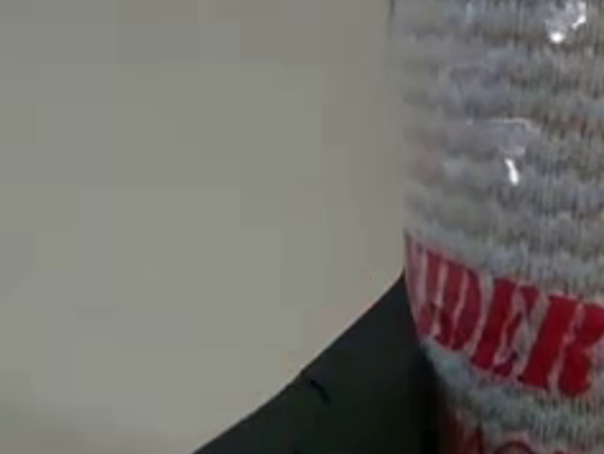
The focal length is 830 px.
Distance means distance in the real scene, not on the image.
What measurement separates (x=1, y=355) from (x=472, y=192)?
0.805ft

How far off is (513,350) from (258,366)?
0.645ft

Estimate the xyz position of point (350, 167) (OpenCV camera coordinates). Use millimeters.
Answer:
(14, -17, 237)

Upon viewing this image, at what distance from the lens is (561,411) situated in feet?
0.226

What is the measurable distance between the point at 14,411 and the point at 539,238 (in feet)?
0.843

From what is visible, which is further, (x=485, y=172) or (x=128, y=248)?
(x=128, y=248)

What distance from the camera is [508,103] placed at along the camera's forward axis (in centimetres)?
6.6

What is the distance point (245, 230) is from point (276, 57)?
51 millimetres

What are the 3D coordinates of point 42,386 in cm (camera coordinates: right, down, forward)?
(-7.8, 4.9, 28.8)

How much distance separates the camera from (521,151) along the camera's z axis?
0.218ft

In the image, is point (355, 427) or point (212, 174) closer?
point (355, 427)

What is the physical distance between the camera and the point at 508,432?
2.84 inches

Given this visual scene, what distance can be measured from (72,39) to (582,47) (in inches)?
8.35

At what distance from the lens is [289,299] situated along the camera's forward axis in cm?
25.3

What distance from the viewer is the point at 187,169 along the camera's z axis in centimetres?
25.2

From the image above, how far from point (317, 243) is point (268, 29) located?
0.203ft

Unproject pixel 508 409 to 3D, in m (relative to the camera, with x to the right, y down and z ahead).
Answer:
(0.018, 0.016, 0.072)

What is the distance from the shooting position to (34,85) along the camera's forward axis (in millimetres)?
260

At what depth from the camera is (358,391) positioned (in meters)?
0.074

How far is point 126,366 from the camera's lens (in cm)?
27.6
